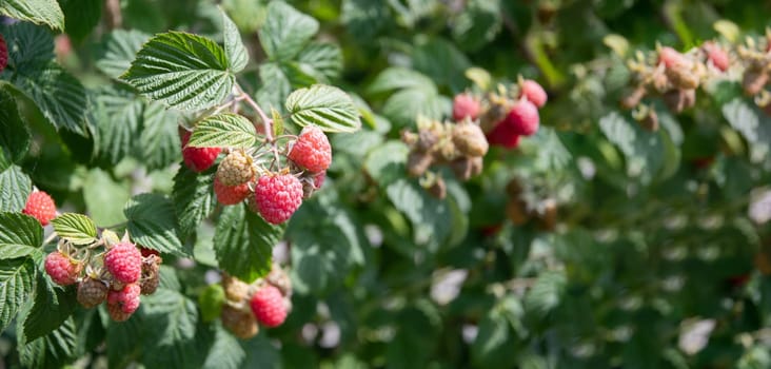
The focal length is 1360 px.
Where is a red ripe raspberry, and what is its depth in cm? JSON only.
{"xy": [278, 197], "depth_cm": 55.8}
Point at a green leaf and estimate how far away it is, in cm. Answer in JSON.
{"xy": [182, 71], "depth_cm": 58.6}
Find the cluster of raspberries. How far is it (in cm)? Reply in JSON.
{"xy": [265, 181], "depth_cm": 56.3}
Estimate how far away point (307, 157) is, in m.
0.57
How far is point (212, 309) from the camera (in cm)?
67.8
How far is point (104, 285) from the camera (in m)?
0.57
